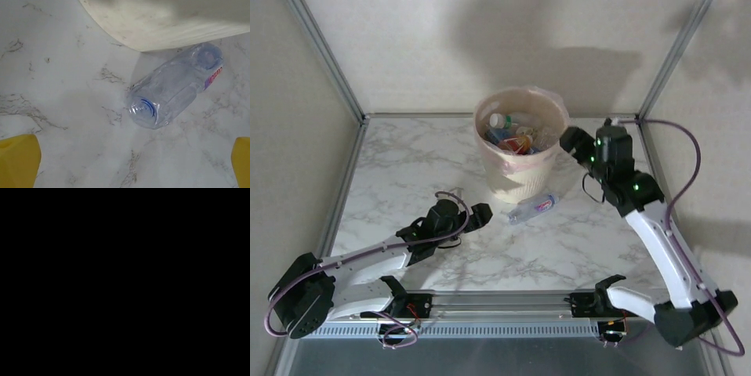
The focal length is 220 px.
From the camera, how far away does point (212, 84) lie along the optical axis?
1.232 ft

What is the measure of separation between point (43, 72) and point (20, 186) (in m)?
0.114

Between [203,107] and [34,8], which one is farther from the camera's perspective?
[203,107]

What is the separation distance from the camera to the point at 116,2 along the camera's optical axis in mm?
184

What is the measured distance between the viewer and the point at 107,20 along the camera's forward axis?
209mm

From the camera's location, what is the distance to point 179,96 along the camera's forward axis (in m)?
0.229

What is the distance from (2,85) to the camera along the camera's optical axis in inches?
6.38

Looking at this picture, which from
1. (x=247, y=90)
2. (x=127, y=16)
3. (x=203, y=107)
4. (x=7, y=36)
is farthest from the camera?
(x=247, y=90)

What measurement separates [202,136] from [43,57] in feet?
0.850

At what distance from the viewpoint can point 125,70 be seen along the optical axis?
0.794 ft

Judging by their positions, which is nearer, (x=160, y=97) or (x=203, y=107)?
(x=160, y=97)

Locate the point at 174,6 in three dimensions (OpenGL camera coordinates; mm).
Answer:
(38, 67, -161)

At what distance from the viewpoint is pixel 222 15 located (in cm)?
15.5

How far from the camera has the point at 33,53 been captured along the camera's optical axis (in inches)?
7.01

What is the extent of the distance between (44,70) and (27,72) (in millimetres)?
14

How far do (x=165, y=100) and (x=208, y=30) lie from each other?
0.074 m

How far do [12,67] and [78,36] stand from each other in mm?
67

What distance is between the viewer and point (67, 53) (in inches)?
7.81

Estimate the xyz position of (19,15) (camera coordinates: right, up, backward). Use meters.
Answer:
(-0.085, 0.064, -0.173)

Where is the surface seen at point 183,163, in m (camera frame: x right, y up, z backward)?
(0.080, -0.093, -0.295)

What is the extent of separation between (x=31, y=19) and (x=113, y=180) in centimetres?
16.5

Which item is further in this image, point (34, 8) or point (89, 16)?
point (89, 16)

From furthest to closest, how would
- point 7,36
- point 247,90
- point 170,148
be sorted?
point 247,90 > point 170,148 > point 7,36
